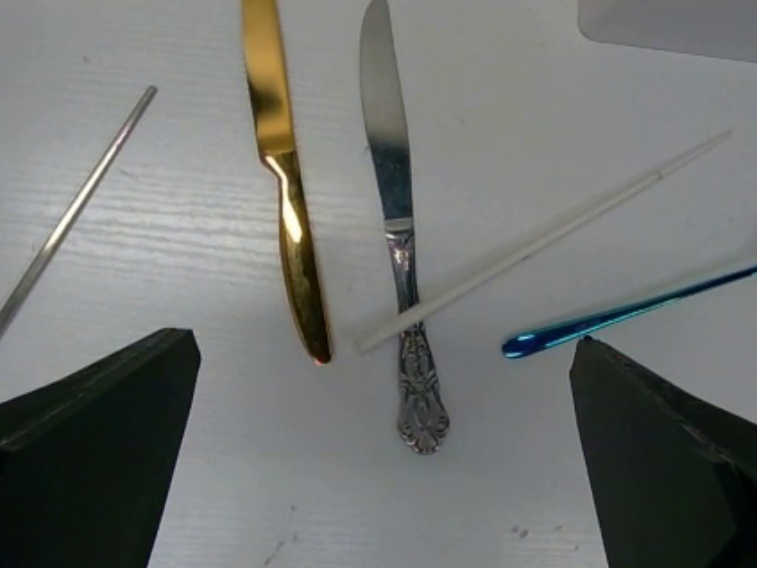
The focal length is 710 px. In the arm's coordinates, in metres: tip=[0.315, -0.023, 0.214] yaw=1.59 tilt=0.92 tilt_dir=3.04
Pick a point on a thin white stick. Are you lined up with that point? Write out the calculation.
Thin white stick: at (534, 242)
Going straight down, the gripper lands at: (338, 315)
Offset right in the image ~ 0.100 m
Offset up in the image ~ 0.037 m
Image right, in the arm's axes = (cos(yaw), sin(yaw)) = (cos(1.59), sin(1.59)) = (-0.019, 1.000)
Image up, in the arm's axes = (-sin(yaw), cos(yaw)) = (-1.000, -0.019)
Move = offset right * image right + offset up * image up = 0.100 * (-0.019, 1.000) + 0.037 * (-1.000, -0.019) = (-0.039, 0.099) m
New position = tip + move = (0.315, -0.023) + (-0.039, 0.099) = (0.276, 0.076) m
Length of the move = sqrt((-0.039)**2 + 0.099**2) = 0.106 m
Lined up (within 0.02 m)? 0.106 >= 0.02, so no
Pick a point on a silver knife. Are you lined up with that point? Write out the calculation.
Silver knife: at (421, 425)
Going straight down, the gripper lands at: (338, 315)
Offset right in the image ~ 0.041 m
Offset up in the image ~ -0.056 m
Image right, in the arm's axes = (cos(yaw), sin(yaw)) = (cos(1.59), sin(1.59)) = (-0.019, 1.000)
Image up, in the arm's axes = (-sin(yaw), cos(yaw)) = (-1.000, -0.019)
Move = offset right * image right + offset up * image up = 0.041 * (-0.019, 1.000) + (-0.056) * (-1.000, -0.019) = (0.055, 0.042) m
New position = tip + move = (0.315, -0.023) + (0.055, 0.042) = (0.370, 0.019) m
Length of the move = sqrt(0.055**2 + 0.042**2) = 0.069 m
Lined up (within 0.02 m)? 0.069 >= 0.02, so no
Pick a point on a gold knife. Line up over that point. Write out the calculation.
Gold knife: at (258, 0)
Going straight down, the gripper lands at: (338, 315)
Offset right in the image ~ -0.041 m
Offset up in the image ~ 0.153 m
Image right, in the arm's axes = (cos(yaw), sin(yaw)) = (cos(1.59), sin(1.59)) = (-0.019, 1.000)
Image up, in the arm's axes = (-sin(yaw), cos(yaw)) = (-1.000, -0.019)
Move = offset right * image right + offset up * image up = -0.041 * (-0.019, 1.000) + 0.153 * (-1.000, -0.019) = (-0.152, -0.044) m
New position = tip + move = (0.315, -0.023) + (-0.152, -0.044) = (0.163, -0.067) m
Length of the move = sqrt((-0.152)**2 + (-0.044)**2) = 0.158 m
Lined up before moving (within 0.02 m)? 0.158 >= 0.02, so no
